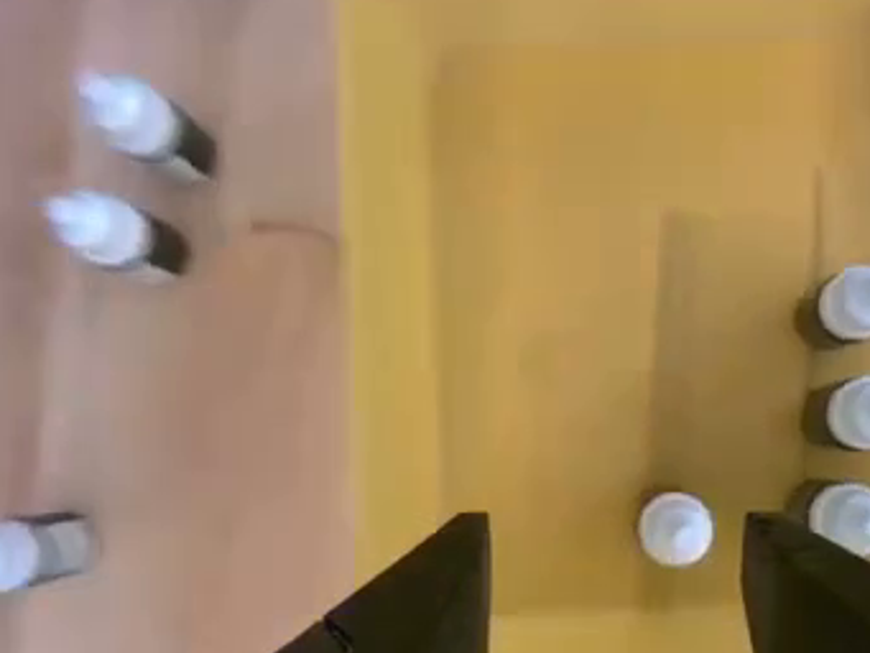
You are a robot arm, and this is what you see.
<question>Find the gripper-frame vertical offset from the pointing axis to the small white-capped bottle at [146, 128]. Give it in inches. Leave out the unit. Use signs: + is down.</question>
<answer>-2.0</answer>
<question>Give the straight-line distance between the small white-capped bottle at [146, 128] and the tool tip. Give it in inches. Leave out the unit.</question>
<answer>7.0</answer>
